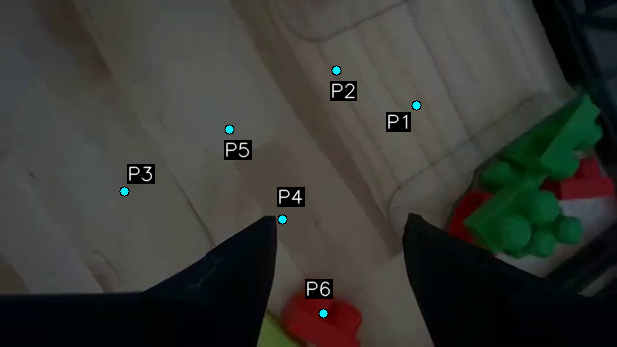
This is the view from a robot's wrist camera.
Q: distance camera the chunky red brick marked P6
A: 26 centimetres
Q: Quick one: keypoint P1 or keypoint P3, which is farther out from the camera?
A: keypoint P1
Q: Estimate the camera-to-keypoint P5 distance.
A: 26 centimetres
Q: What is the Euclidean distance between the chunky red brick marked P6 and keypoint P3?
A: 19 centimetres
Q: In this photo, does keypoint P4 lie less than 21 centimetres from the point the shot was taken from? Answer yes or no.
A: no
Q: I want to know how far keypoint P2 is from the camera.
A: 28 centimetres
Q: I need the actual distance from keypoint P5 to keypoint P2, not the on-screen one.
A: 11 centimetres
